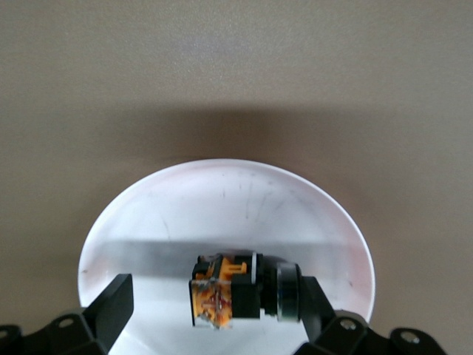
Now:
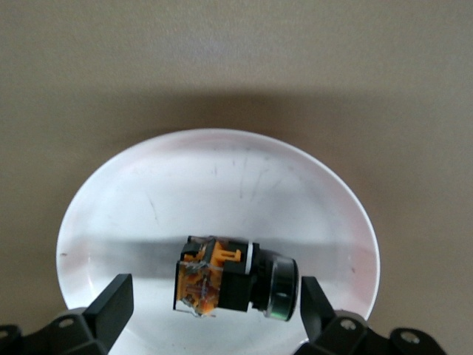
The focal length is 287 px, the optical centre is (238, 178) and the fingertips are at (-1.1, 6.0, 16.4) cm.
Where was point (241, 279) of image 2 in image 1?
[249, 289]
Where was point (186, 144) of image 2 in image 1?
[197, 171]
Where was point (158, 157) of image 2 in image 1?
[171, 182]
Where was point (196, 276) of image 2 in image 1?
[208, 292]
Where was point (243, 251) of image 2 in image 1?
[248, 263]
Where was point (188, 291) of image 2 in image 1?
[203, 307]
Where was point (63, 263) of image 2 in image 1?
[83, 280]
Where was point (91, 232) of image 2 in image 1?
[109, 251]
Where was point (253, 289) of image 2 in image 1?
[261, 296]
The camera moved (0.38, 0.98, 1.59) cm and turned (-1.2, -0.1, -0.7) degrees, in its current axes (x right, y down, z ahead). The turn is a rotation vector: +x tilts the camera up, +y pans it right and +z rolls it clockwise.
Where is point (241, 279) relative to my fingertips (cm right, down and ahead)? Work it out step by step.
In image 1: (249, 289)
Lens distortion: small
With the camera's turn undone = (249, 289) rotated by (1.2, 0.1, 0.7) degrees = (248, 282)
Shift in x = 248 - 241 = 7 px, too small to triangulate
Depth by eye ~ 14.7 cm
Right of the camera = (x - centre x) * depth / focal length = (241 - 238) * 14.7 / 287 = 0.2 cm
Down from the camera = (y - centre y) * depth / focal length = (279 - 178) * 14.7 / 287 = 5.2 cm
From the fingertips = (right, down, depth) - fingertips = (0.2, 5.2, 14.7) - (-1.1, 6.0, 16.4) = (1.3, -0.8, -1.7) cm
Between the fingers? yes
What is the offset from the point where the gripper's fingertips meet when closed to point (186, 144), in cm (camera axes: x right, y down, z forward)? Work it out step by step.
In image 1: (197, 171)
Lens distortion: small
With the camera's turn undone = (197, 171) rotated by (1.2, 0.1, 0.7) degrees = (198, 164)
Shift in y = 164 - 144 = 20 px
Pixels from centre = 164 - 178 = -14 px
Depth = (focal length * move down - pixels from centre * move ahead) / shift = (287 * 0.98 - (-14) * 1.59) / 20 = (281.26 - (-22.26)) / 20 = 303.52 / 20 = 15.2 cm
Right of the camera = (x - centre x) * depth / focal length = (186 - 238) * 15.2 / 287 = -2.8 cm
Down from the camera = (y - centre y) * depth / focal length = (144 - 178) * 15.2 / 287 = -1.8 cm
From the fingertips = (right, down, depth) - fingertips = (-2.8, -1.8, 15.2) - (-1.1, 6.0, 16.4) = (-1.7, -7.8, -1.2) cm
Between the fingers? no
